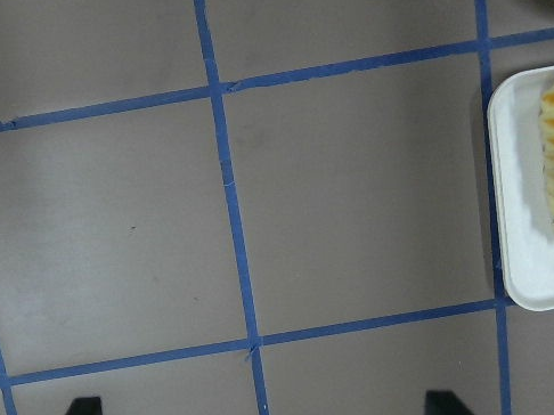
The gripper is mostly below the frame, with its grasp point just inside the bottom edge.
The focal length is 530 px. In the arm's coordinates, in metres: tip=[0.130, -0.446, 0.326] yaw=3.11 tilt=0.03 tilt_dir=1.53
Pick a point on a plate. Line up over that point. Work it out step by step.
Plate: at (542, 267)
Where the gripper would land: (235, 235)
Error right in the picture: about 0.289 m
Error up in the picture: about -0.036 m
Picture right, in the arm's axes = (cos(yaw), sin(yaw)) = (cos(3.11), sin(3.11)) = (-1.000, 0.032)
Picture up, in the arm's axes = (-sin(yaw), cos(yaw)) = (-0.032, -1.000)
Move = error right * picture right + error up * picture up = 0.289 * (-1.000, 0.032) + (-0.036) * (-0.032, -1.000) = (-0.288, 0.045) m
New position = tip + move = (0.130, -0.446) + (-0.288, 0.045) = (-0.158, -0.401) m
Length of the move = sqrt((-0.288)^2 + 0.045^2) = 0.291 m
Lined up to begin with (within 0.02 m)? 0.291 >= 0.02, so no
